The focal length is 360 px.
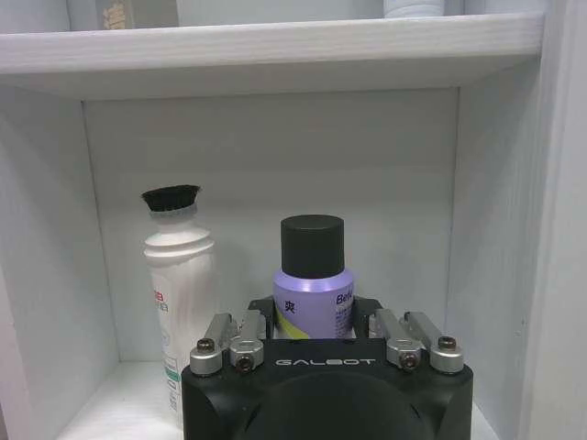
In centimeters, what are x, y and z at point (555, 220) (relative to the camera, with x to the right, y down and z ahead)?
(11.3, -0.2, 15.5)

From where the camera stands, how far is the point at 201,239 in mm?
205

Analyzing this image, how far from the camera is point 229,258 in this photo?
282 mm

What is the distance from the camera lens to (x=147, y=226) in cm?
27.9

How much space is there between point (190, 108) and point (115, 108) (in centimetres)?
5.5

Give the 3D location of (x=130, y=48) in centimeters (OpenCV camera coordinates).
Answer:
(-7.5, -8.1, 16.3)

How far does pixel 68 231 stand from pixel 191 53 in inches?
6.08

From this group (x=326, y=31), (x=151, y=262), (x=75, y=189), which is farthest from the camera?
(x=75, y=189)

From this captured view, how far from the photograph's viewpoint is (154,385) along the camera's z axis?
26.6cm

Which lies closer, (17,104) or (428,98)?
(17,104)

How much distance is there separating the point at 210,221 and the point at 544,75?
22.1cm

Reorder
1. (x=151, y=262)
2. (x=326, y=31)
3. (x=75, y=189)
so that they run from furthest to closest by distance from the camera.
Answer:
(x=75, y=189)
(x=151, y=262)
(x=326, y=31)

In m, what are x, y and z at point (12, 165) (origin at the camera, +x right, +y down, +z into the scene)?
(-0.155, -0.032, 0.195)

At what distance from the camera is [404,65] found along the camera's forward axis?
0.177 meters

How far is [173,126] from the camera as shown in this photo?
0.262 meters

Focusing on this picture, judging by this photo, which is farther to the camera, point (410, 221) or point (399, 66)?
point (410, 221)

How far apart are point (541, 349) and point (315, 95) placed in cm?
20.1

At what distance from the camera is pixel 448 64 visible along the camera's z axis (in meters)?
0.178

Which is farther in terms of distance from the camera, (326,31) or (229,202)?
(229,202)

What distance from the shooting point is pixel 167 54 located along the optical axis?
16.4 cm

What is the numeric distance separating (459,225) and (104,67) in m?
0.233

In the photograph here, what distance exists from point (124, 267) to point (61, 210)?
0.070 meters

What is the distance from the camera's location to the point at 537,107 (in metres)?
0.160
